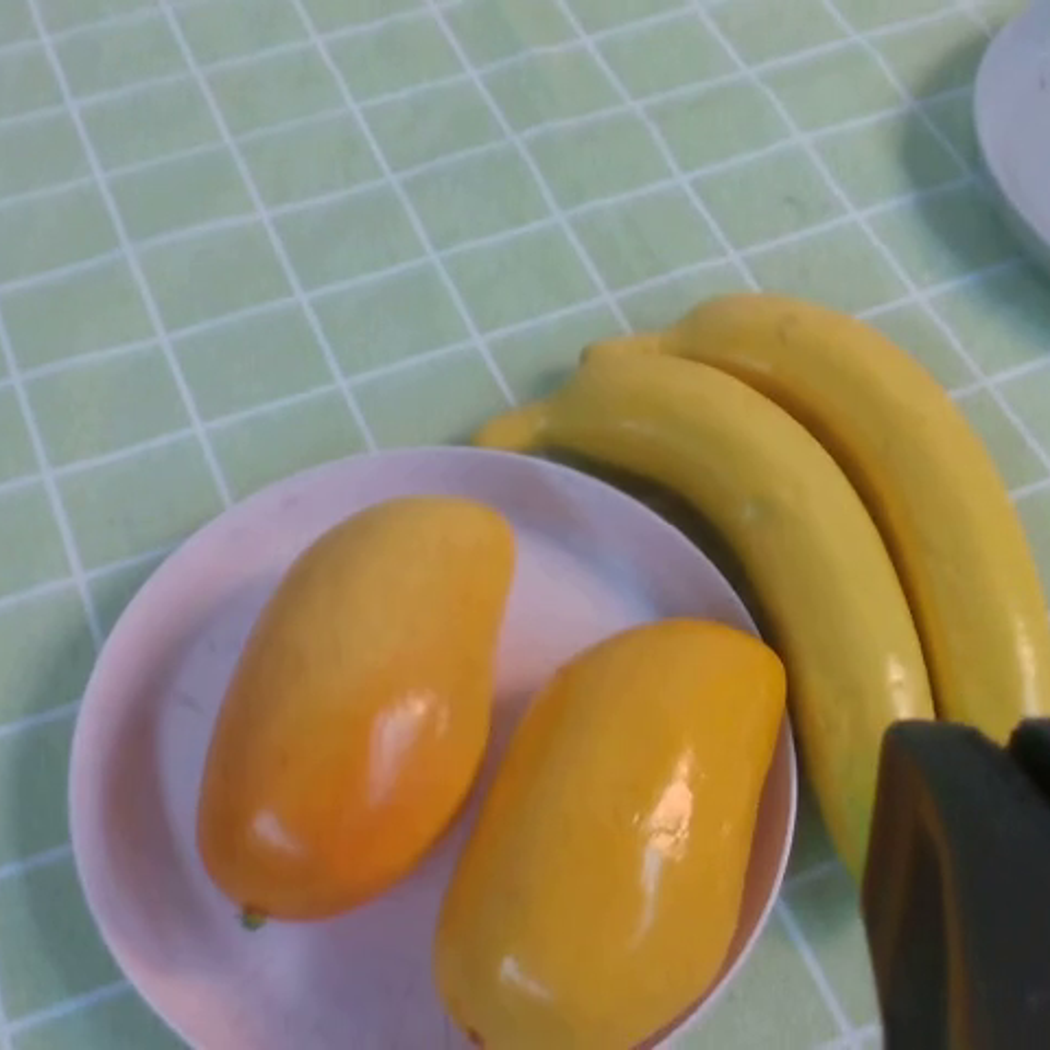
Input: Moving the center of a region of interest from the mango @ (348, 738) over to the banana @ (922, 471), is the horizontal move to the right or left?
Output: right
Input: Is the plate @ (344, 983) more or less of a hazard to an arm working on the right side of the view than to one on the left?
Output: less
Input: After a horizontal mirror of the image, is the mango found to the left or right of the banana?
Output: right
